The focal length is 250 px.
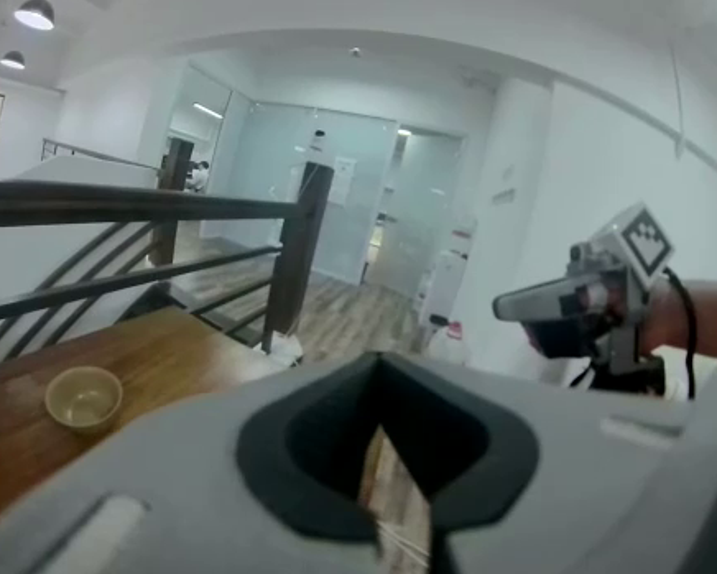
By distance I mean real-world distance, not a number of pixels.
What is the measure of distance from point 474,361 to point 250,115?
4.532 metres

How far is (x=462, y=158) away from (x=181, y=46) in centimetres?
347.8

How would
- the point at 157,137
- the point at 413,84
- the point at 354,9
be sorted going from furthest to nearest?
1. the point at 413,84
2. the point at 157,137
3. the point at 354,9

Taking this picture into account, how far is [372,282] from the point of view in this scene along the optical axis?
3842 mm

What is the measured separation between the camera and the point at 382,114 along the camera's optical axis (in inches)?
112.42

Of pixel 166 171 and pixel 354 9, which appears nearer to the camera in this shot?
pixel 354 9

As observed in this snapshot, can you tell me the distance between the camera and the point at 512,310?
0.713 ft

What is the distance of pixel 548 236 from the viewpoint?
1124 millimetres

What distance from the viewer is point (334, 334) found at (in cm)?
219.5

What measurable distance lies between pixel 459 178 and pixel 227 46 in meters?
3.000

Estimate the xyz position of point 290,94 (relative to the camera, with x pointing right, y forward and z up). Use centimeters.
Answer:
(-111.6, 302.9, 291.1)

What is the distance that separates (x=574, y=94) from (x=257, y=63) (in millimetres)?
4320

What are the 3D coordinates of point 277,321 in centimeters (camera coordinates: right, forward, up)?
(-53.2, 163.3, -23.8)

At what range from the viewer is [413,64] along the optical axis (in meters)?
2.501

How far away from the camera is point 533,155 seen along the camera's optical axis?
46.59 inches

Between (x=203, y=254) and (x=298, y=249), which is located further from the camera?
(x=203, y=254)

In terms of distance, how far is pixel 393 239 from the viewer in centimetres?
359.6
